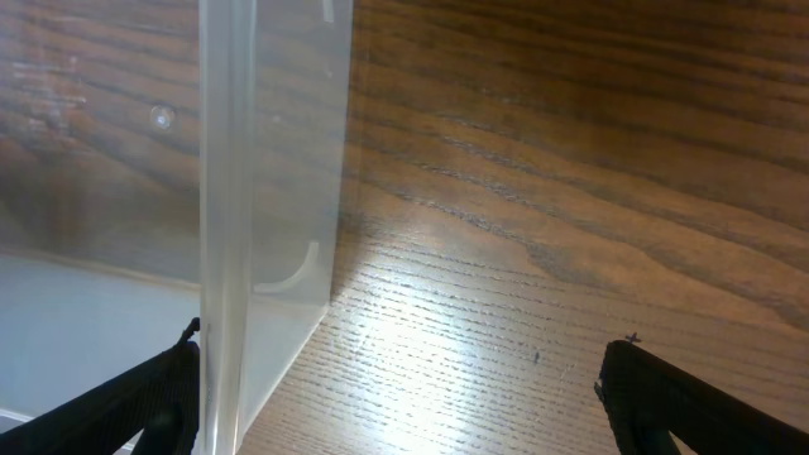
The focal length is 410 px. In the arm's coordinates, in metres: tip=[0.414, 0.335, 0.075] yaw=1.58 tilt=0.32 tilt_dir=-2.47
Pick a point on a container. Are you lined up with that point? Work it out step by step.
Container: pixel (175, 96)
Spot straight below the gripper: (441, 273)
Gap right in the picture ≈ -0.121 m
Gap up in the picture ≈ 0.076 m
Picture right, in the arm's axes = (cos(yaw), sin(yaw)) = (cos(1.58), sin(1.58)) = (-0.009, 1.000)
Picture up, in the arm's axes = (-sin(yaw), cos(yaw)) = (-1.000, -0.009)
Move = gap right * picture right + gap up * picture up = -0.121 * (-0.009, 1.000) + 0.076 * (-1.000, -0.009) = (-0.075, -0.122) m
New position = tip + move = (0.414, 0.335) + (-0.075, -0.122) = (0.339, 0.213) m
Distance to move = sqrt((-0.075)^2 + (-0.122)^2) = 0.143 m
Lined up (within 0.02 m)? 0.143 >= 0.02, so no
